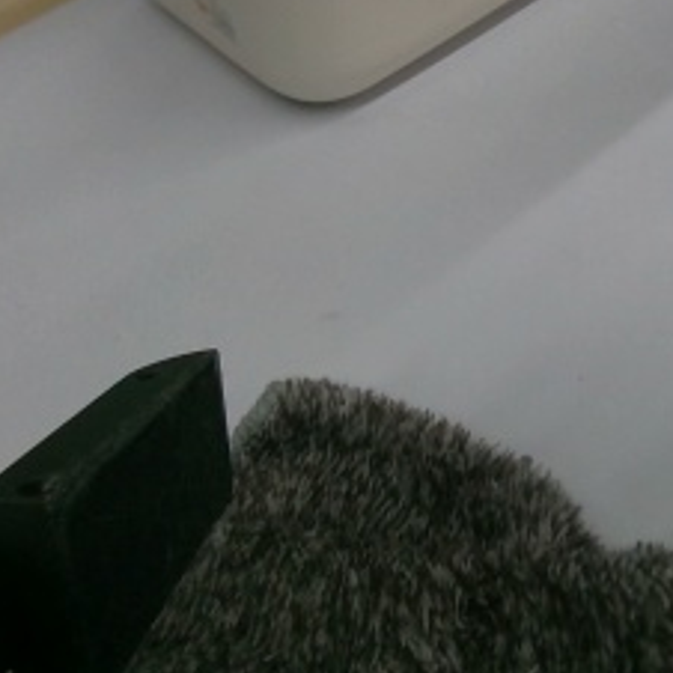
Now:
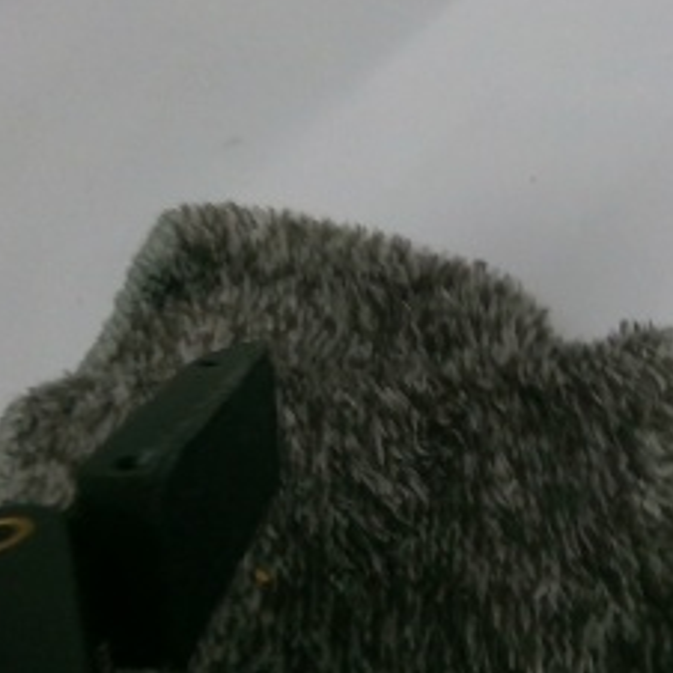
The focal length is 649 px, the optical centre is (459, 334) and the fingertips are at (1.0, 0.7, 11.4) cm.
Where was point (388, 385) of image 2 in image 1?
[439, 561]
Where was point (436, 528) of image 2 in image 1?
out of view
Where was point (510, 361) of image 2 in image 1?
[543, 559]
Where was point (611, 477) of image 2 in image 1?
out of view
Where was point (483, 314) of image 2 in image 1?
[525, 507]
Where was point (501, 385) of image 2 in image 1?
[533, 579]
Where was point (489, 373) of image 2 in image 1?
[524, 567]
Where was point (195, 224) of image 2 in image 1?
[294, 396]
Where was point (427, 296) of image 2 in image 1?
[478, 484]
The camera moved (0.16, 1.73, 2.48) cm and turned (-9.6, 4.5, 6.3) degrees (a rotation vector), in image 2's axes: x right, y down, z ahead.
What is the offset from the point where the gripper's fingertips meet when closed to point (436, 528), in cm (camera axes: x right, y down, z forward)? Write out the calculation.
Match in image 1: out of view, so can't triangulate
Estimated depth ≈ 10.3 cm
Right of the camera = (x − centre x) × depth / focal length = (436 − 459) × 10.3 / 649 = -0.4 cm
Down from the camera = (y − centre y) × depth / focal length = (528 − 334) × 10.3 / 649 = 3.1 cm
Offset = (right, down, depth) − fingertips = (-0.4, 3.1, 10.3) − (1.0, 0.7, 11.4) = (-1.4, 2.4, -1.1) cm
Between the fingers? no
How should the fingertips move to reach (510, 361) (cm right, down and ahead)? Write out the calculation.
Match in image 1: (543, 559)
Lens distortion: small
With the camera's turn undone = (543, 559) rotated by (9.6, -4.5, -6.3) degrees = (506, 435)
Parallax in y = 435 − 361 = 74 px
Pixels from centre = 435 − 334 = 101 px
Depth = (focal length × move down − pixels from centre × move ahead) / parallax = (649 × 1.73 − 101 × 2.48) / 74 = (1122.77 − 250.48) / 74 = 872.29 / 74 = 11.8 cm
Right of the camera = (x − centre x) × depth / focal length = (510 − 459) × 11.8 / 649 = 0.9 cm
Down from the camera = (y − centre y) × depth / focal length = (361 − 334) × 11.8 / 649 = 0.5 cm
Offset = (right, down, depth) − fingertips = (0.9, 0.5, 11.8) − (1.0, 0.7, 11.4) = (-0.1, -0.2, 0.4) cm
Between the fingers? yes
